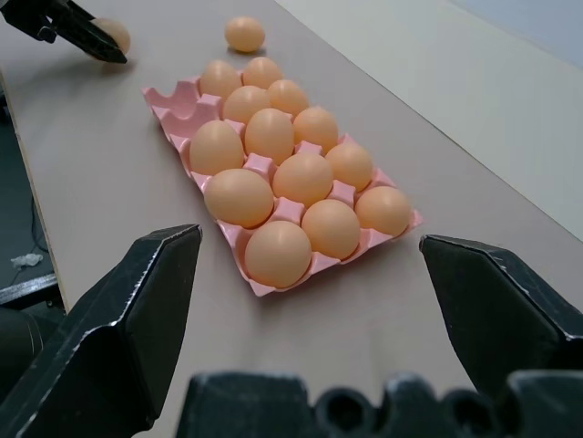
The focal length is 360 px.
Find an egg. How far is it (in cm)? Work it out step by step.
Position in the image: (278, 251)
Edge pixels: (268, 284), (288, 222)
Apparent size = √((288 − 268)² + (284 − 222)²) = 65 px
Real size ≈ 4.0 cm
Depth = focal length × real size ÷ apparent size = 360 × 4.0 ÷ 65 = 22.2 cm
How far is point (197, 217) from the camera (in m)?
0.276
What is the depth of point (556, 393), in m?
0.050
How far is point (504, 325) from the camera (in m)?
0.068
